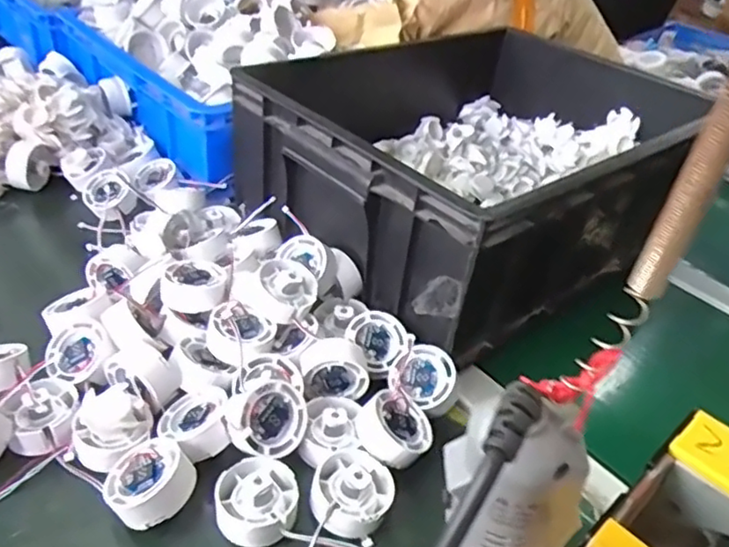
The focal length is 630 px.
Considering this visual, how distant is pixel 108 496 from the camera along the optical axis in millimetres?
405

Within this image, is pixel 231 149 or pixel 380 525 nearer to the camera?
pixel 380 525

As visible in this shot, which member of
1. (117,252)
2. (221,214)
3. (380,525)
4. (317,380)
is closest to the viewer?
(380,525)

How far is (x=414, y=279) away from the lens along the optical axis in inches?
21.17

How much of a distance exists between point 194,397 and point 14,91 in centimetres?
51.4

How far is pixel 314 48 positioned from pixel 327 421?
46.6cm

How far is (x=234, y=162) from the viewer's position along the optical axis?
0.709 m

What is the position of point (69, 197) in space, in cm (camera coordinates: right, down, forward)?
(-35.5, -9.1, 74.5)

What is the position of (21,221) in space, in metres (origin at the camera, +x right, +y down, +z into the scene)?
(-0.398, -0.060, 0.715)

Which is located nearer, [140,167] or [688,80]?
[140,167]

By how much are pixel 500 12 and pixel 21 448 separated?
0.815 m

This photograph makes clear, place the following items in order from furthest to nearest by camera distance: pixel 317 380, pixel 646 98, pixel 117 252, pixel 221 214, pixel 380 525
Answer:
pixel 646 98 > pixel 221 214 > pixel 117 252 > pixel 317 380 > pixel 380 525

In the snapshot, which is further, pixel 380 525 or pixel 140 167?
pixel 140 167

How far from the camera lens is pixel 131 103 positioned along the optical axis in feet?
2.640

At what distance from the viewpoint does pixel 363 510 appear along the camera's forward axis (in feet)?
1.380

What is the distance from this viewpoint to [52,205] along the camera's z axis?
741 millimetres

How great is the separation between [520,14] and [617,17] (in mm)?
1369

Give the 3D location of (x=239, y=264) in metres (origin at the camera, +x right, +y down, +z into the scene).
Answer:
(-0.117, -0.008, 0.586)

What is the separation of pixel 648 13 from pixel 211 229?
1.922m

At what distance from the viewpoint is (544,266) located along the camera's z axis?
1.980ft

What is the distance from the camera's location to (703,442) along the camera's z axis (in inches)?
12.91

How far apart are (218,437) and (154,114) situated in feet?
1.724

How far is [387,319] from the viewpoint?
553 millimetres
